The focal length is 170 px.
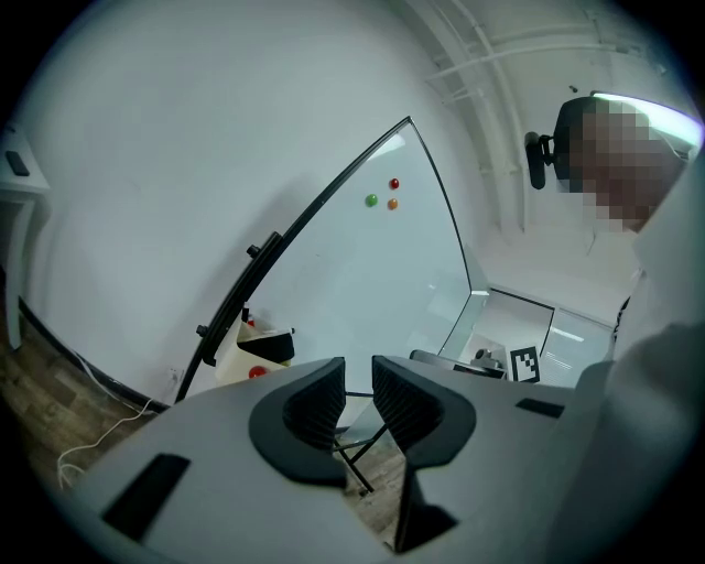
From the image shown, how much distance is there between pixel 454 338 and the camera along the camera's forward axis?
148.5 centimetres

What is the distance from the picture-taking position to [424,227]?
56.8cm

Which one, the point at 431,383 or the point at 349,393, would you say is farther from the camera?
the point at 349,393

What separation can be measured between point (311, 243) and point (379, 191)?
23.9 centimetres

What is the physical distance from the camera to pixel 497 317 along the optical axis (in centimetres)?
178.1

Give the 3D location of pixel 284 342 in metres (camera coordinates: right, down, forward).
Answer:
(-0.129, 0.117, 0.287)

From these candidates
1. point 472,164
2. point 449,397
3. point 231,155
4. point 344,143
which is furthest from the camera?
point 472,164

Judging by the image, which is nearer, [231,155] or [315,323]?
[231,155]

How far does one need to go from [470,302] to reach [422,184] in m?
1.56

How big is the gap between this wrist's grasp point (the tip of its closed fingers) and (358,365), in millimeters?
512

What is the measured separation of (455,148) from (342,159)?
1.68 metres

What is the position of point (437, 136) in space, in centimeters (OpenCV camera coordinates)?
(70.3, -120.3, 104.7)

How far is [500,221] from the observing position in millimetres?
1922

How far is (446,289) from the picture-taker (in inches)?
31.48

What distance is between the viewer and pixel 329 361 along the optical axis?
10.0 cm

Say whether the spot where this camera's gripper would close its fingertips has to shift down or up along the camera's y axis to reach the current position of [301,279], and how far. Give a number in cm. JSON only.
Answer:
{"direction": "up", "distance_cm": 5.4}

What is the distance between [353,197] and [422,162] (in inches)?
13.18

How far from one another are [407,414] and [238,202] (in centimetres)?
37.5

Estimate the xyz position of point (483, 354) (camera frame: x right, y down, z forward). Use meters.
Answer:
(0.208, 0.121, 0.215)

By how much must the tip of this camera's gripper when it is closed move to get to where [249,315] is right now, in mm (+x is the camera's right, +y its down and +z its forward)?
(-198, 13, 161)

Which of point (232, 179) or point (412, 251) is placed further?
point (412, 251)

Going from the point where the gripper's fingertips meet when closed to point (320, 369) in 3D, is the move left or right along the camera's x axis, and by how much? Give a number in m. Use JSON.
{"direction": "left", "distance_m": 0.028}

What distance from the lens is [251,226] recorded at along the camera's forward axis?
0.28 metres

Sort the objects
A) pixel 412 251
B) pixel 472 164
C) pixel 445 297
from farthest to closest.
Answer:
pixel 472 164, pixel 445 297, pixel 412 251

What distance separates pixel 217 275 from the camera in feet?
0.88

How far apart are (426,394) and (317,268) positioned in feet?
1.13

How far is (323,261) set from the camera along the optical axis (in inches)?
15.01
